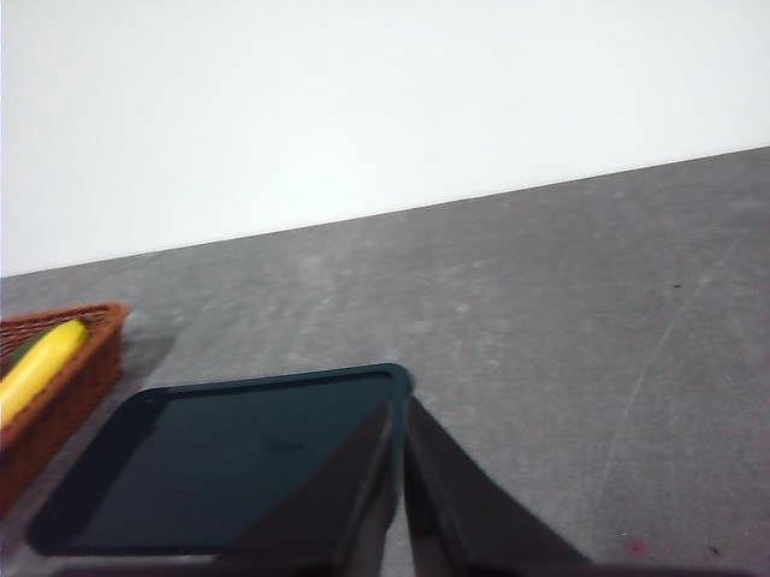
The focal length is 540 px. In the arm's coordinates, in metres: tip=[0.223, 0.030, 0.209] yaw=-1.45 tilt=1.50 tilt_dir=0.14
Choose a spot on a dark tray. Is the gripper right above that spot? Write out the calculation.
Dark tray: at (230, 462)
Spot straight below the gripper: below the image
Offset right in the image ~ -0.175 m
Offset up in the image ~ 0.211 m
Image right, in the arm's axes = (cos(yaw), sin(yaw)) = (cos(-1.45), sin(-1.45)) = (0.121, -0.993)
Image up, in the arm's axes = (-sin(yaw), cos(yaw)) = (0.993, 0.121)
Move = offset right * image right + offset up * image up = -0.175 * (0.121, -0.993) + 0.211 * (0.993, 0.121) = (0.188, 0.199) m
Goal = tip + move = (0.223, 0.030) + (0.188, 0.199) = (0.411, 0.229) m
Distance to move = sqrt(0.188**2 + 0.199**2) = 0.274 m
Lined up (within 0.02 m)? 0.274 >= 0.02, so no
